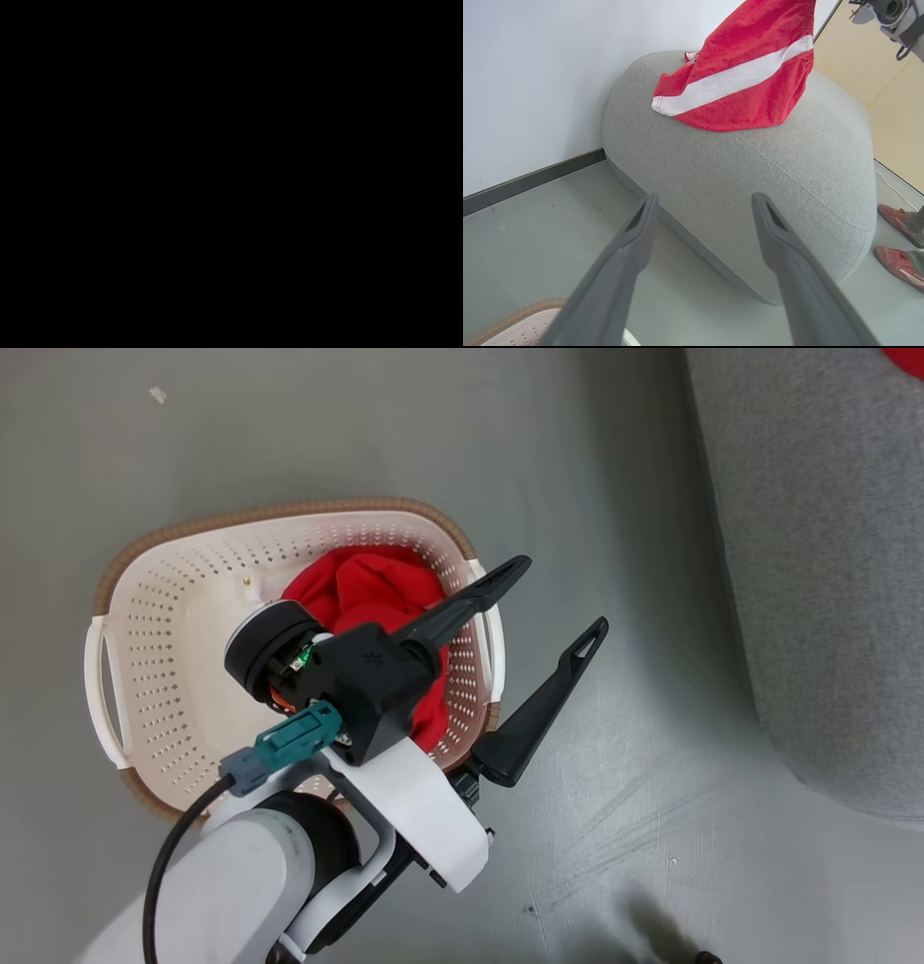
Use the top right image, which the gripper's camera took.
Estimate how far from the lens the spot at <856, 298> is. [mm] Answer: 709 mm
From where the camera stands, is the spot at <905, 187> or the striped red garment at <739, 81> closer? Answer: the striped red garment at <739, 81>
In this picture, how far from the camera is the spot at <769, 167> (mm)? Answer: 372 mm
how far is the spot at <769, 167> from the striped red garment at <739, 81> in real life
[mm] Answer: 145 mm
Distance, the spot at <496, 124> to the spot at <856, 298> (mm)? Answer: 1060 mm
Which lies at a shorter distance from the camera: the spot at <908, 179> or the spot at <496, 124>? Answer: the spot at <496, 124>
